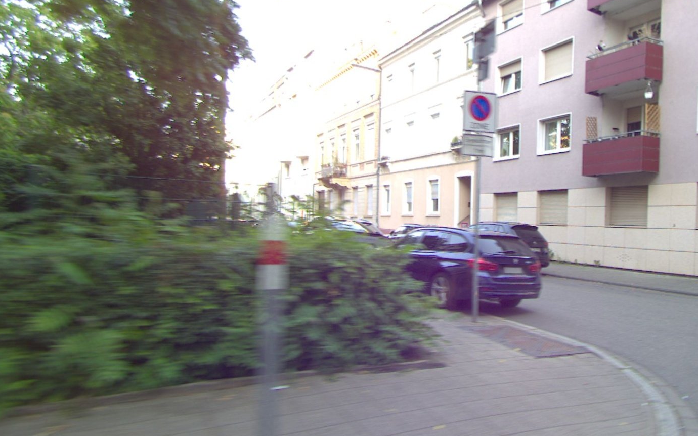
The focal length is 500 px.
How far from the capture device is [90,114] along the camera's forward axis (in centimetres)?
1380

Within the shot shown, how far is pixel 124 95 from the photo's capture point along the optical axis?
13.4 metres

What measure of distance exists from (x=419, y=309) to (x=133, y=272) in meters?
2.89

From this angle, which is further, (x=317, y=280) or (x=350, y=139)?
(x=350, y=139)

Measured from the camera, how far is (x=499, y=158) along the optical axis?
21574 millimetres

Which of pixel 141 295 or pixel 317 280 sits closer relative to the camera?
pixel 141 295

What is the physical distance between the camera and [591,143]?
53.1 feet

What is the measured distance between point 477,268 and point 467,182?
18156 mm

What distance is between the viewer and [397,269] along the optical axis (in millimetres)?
5489

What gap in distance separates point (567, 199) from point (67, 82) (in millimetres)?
16158

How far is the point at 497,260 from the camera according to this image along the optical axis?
318 inches

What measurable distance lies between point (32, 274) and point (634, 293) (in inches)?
440

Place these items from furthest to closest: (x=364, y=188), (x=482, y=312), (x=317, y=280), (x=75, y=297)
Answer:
(x=364, y=188), (x=482, y=312), (x=317, y=280), (x=75, y=297)

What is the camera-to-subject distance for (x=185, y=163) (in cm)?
1488

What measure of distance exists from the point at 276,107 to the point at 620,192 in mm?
17091

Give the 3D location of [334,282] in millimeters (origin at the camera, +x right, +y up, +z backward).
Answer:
(-129, -590, -4763)

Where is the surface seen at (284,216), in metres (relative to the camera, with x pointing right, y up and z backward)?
(-0.27, 0.00, -2.18)

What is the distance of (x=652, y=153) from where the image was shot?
1470 centimetres

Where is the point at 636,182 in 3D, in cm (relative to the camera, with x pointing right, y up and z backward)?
(960, 115, -1568)

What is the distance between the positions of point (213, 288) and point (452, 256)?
4907mm

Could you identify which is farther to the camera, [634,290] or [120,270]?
[634,290]

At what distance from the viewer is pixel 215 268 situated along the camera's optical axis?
436cm

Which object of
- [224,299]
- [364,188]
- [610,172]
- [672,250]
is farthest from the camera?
[364,188]
